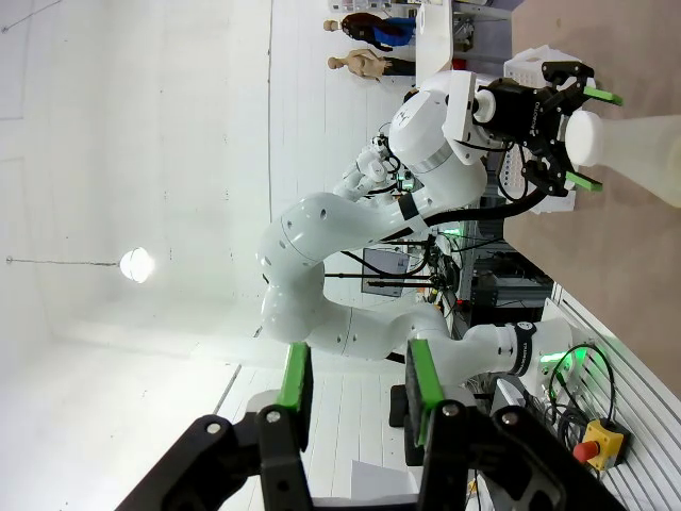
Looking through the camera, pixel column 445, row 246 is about 2.18 m away.
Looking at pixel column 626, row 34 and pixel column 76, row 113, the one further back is pixel column 76, row 113.
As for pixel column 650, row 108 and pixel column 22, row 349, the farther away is pixel column 22, row 349.
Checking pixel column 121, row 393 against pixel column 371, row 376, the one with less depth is pixel column 121, row 393.
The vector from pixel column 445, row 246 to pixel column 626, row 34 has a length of 1.84 m.
